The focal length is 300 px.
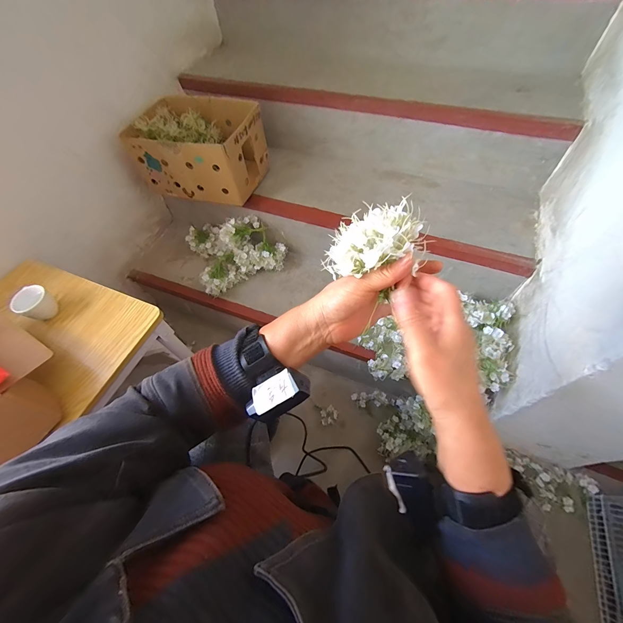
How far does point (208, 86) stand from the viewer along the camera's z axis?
0.903 m

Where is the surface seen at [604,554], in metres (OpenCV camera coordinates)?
(0.629, 0.522, 0.638)

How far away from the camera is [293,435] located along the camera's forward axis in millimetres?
816

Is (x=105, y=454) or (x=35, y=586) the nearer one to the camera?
(x=35, y=586)

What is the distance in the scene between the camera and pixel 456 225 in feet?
2.460

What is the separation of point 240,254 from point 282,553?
0.754 m

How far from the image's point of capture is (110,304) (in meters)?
0.588

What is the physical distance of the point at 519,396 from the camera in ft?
1.858

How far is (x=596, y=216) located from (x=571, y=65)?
54.7 cm

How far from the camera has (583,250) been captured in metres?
0.508

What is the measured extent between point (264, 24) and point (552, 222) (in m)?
1.024

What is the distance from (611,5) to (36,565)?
1250 millimetres

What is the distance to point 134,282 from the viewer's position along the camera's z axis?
982 millimetres

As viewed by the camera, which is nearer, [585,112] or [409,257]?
[409,257]

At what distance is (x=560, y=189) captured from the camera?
667 mm

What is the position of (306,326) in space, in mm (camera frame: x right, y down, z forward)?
(-5, 16, 314)

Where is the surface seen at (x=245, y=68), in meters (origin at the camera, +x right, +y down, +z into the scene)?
(-0.226, -0.830, 1.014)

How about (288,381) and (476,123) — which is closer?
(288,381)

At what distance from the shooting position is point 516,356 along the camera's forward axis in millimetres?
629

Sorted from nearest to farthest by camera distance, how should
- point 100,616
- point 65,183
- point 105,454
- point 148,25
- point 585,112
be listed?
point 100,616 < point 105,454 < point 585,112 < point 65,183 < point 148,25

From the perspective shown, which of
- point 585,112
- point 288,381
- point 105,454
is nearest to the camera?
point 105,454

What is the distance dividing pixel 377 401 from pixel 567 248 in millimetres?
540

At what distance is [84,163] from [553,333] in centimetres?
114.9
